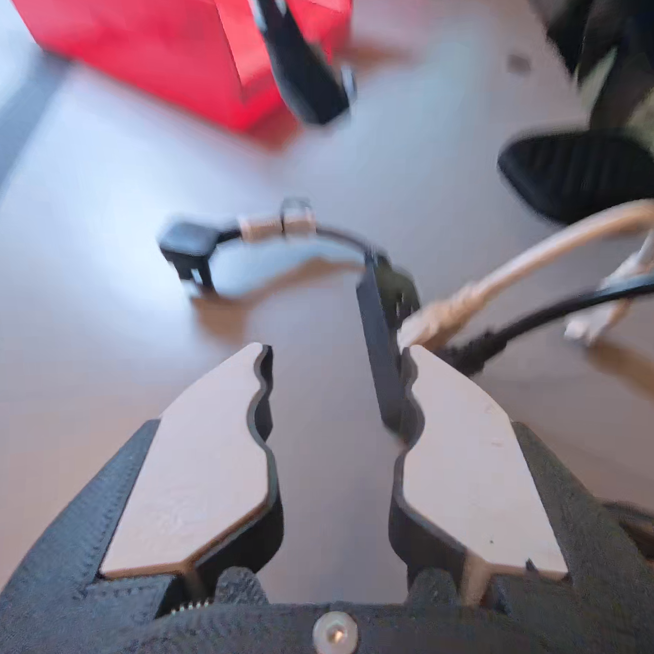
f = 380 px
[INFO] lens-to-spot at x=240, y=395 distance: 3.9 in
[INFO] the spot at x=532, y=29 observed depth: 23.9 in
[INFO] camera-to-spot at x=379, y=322 distance: 10.1 in
[INFO] depth reading for the spot at x=492, y=219: 14.3 in
